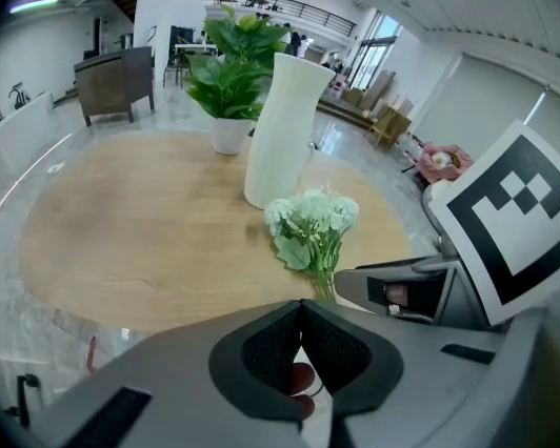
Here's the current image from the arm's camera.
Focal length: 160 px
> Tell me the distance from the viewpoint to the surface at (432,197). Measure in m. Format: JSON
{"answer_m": 1.320}
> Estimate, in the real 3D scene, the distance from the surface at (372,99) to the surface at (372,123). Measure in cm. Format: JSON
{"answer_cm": 81.5}
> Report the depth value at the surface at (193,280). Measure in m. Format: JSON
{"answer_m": 0.197}
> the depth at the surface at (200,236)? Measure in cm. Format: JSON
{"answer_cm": 23.8}
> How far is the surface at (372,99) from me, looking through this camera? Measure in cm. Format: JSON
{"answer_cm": 296.2}
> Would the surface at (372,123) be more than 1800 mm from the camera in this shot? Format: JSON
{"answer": true}
